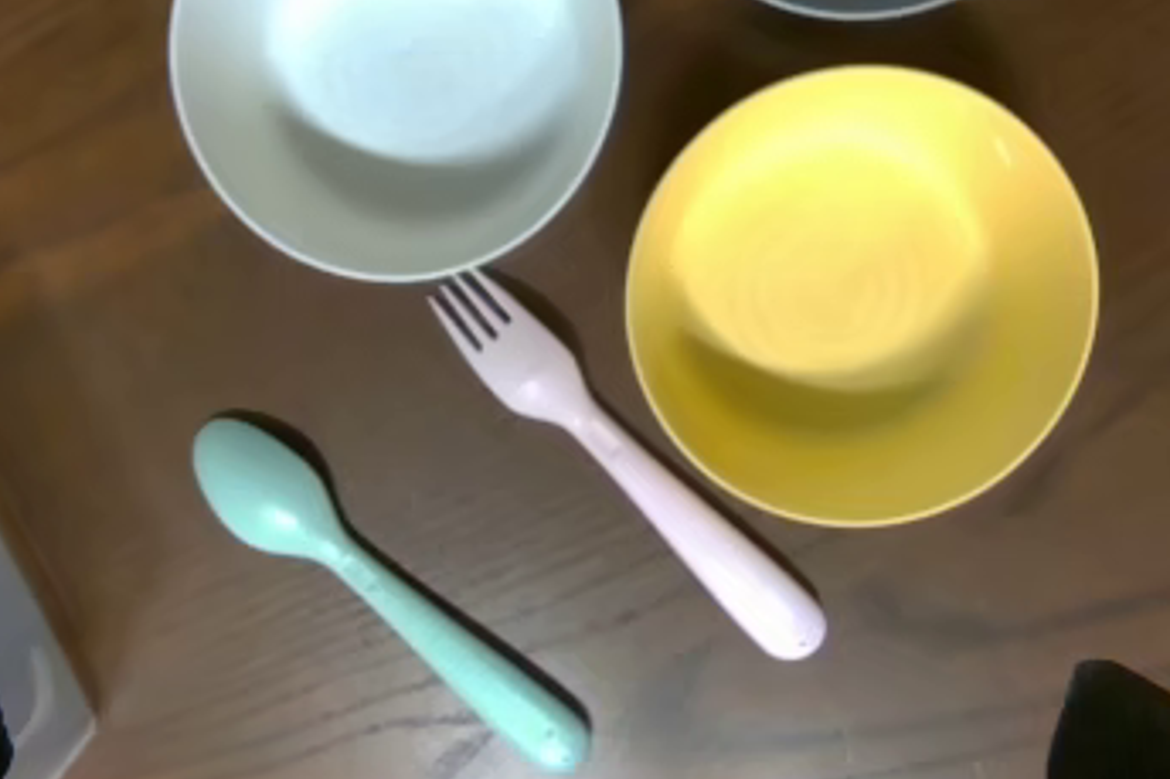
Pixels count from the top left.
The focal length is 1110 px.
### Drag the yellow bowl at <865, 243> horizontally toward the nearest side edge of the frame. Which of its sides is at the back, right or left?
Left

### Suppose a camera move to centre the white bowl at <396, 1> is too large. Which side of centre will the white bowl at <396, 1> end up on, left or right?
Right

